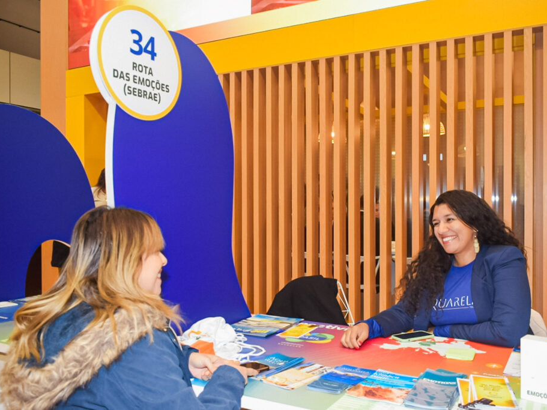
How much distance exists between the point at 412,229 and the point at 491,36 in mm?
1439

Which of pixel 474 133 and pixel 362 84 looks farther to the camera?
pixel 362 84

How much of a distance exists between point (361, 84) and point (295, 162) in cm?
160

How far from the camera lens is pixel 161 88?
2161mm

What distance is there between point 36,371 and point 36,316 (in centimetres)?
14

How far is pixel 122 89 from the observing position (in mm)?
1926

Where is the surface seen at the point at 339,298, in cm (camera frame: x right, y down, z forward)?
(51, 71, 375)

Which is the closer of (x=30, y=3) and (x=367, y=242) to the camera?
(x=367, y=242)

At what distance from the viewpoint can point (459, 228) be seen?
234 cm

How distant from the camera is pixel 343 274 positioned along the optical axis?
3966mm

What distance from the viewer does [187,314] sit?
90.2 inches

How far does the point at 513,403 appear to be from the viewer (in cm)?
135

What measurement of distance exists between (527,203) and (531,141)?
0.41 meters

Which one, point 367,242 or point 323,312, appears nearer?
point 323,312

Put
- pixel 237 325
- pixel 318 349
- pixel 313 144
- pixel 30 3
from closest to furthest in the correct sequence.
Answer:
pixel 318 349
pixel 237 325
pixel 313 144
pixel 30 3

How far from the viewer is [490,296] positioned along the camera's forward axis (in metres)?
2.18

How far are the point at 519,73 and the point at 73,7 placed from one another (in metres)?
4.94

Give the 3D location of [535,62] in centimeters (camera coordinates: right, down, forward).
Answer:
(196, -107, 362)

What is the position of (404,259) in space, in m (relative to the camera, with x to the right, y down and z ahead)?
(1.00, 0.41, 3.72)

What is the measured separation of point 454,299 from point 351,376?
878 mm

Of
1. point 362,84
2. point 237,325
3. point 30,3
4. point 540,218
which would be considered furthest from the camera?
point 30,3

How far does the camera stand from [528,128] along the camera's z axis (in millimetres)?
3226

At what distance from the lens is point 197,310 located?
2.36 meters
